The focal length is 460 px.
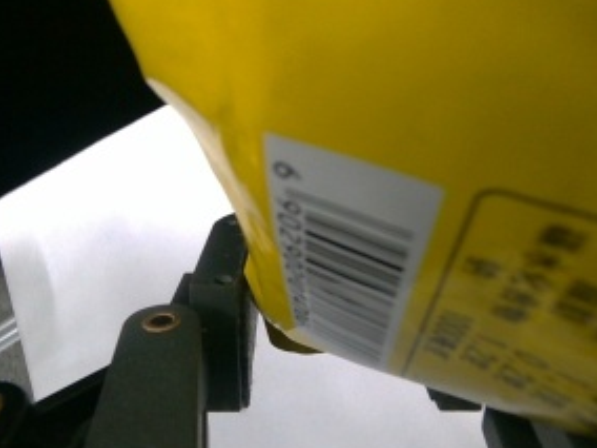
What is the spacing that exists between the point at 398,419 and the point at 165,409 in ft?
0.51

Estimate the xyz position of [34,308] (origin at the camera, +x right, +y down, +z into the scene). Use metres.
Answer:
(-0.167, 0.053, 0.284)

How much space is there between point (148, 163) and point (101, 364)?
0.17 metres

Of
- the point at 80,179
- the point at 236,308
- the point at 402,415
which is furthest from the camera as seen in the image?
the point at 80,179

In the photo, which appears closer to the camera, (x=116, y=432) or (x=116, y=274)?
(x=116, y=432)

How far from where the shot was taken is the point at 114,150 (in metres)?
0.38

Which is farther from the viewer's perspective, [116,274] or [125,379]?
[116,274]

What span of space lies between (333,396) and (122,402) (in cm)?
15.9

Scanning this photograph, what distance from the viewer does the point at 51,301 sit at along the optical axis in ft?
0.93

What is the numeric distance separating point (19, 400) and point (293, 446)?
0.15m

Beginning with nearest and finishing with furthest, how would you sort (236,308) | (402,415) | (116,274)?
1. (236,308)
2. (402,415)
3. (116,274)

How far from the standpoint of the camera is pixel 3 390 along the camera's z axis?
6.2cm

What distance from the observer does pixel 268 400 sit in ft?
0.69

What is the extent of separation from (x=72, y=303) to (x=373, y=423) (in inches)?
7.66

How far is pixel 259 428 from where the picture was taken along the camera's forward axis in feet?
0.66

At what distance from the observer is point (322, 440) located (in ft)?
0.63

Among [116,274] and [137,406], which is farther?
[116,274]

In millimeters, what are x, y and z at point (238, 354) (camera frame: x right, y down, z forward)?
(-11, 24, 84)

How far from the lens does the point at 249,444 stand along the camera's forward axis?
19.8cm

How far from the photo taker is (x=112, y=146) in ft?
1.26

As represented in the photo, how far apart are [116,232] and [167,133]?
0.10m

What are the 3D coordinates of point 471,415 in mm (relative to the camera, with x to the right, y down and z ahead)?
(70, 77, 185)

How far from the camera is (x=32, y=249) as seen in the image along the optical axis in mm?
322
